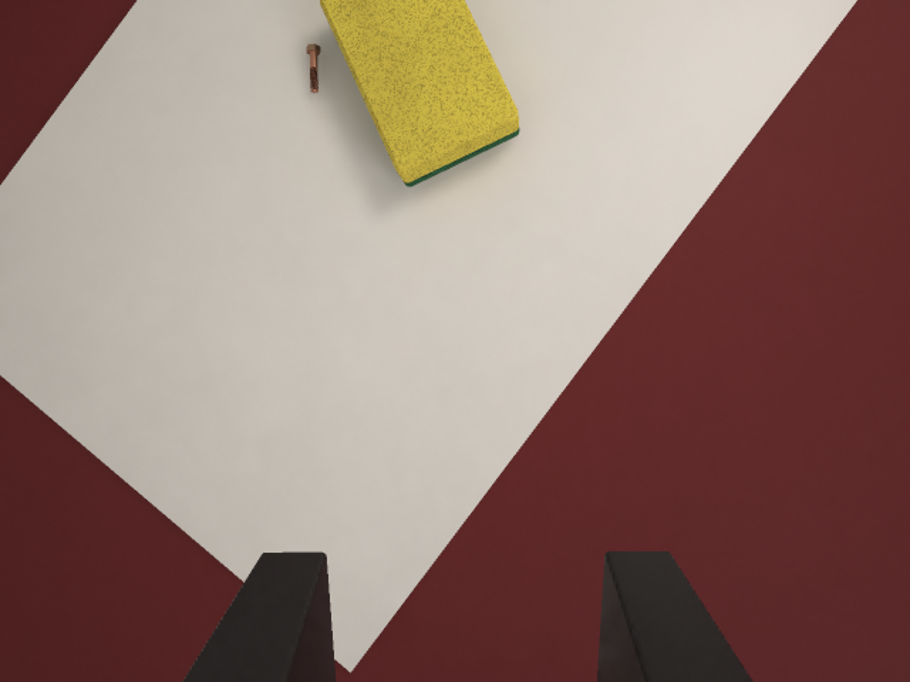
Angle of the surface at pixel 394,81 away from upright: 90°
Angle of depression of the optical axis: 82°
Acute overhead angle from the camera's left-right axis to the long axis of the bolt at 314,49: 88°
